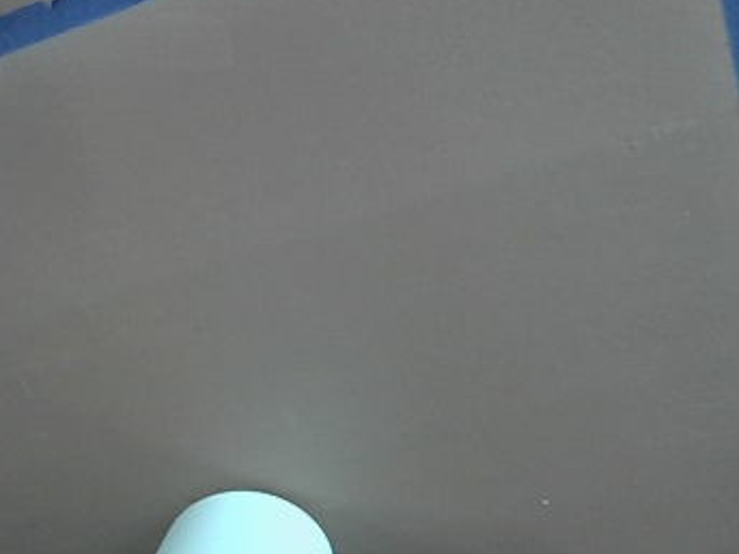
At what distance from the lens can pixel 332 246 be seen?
11.34 inches

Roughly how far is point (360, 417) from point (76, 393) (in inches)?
3.58

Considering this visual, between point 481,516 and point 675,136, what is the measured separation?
135 mm

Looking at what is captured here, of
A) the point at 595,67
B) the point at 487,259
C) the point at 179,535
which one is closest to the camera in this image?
the point at 595,67

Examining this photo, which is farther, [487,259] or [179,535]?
[179,535]

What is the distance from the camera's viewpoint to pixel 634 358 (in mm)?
300

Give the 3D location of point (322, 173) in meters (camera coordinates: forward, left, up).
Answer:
(0.279, 0.013, 0.029)

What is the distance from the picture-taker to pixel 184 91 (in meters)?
0.270

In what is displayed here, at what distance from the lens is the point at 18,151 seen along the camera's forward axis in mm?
279

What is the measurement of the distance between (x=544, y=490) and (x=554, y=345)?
52 millimetres

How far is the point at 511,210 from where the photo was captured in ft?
0.924

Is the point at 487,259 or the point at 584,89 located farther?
the point at 487,259

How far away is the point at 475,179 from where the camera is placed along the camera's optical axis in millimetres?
278

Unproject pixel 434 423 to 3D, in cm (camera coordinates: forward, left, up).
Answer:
(31.3, -2.0, -4.5)

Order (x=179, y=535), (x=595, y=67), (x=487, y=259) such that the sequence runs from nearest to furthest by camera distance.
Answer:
(x=595, y=67)
(x=487, y=259)
(x=179, y=535)

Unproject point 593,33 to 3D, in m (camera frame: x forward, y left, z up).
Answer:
(0.260, -0.057, 0.062)

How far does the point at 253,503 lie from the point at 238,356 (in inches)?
1.98

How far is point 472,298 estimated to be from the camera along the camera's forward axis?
29.3 centimetres

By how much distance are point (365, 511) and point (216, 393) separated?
2.52 inches

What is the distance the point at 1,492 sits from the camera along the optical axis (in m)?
0.332

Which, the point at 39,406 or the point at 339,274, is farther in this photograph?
the point at 39,406

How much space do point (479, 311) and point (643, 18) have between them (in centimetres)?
9.1

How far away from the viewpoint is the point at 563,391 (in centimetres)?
30.6
